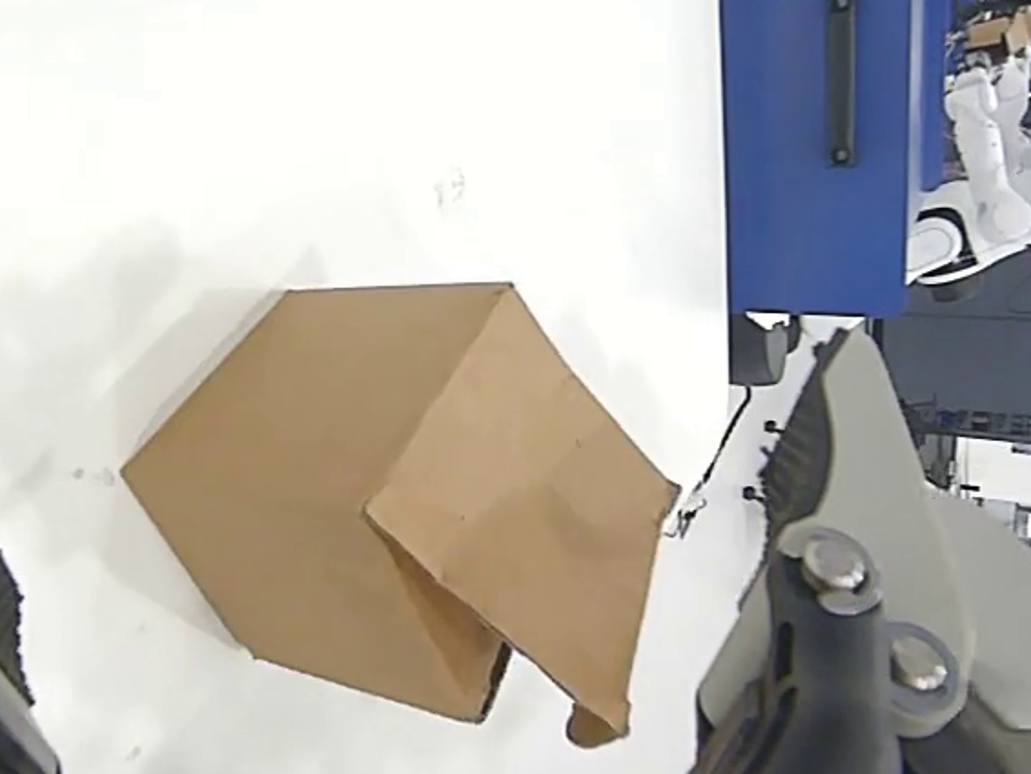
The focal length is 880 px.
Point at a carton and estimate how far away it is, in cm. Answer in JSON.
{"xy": [361, 499], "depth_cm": 18.2}
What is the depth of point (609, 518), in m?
0.230
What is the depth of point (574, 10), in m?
0.442
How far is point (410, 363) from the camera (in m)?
0.215
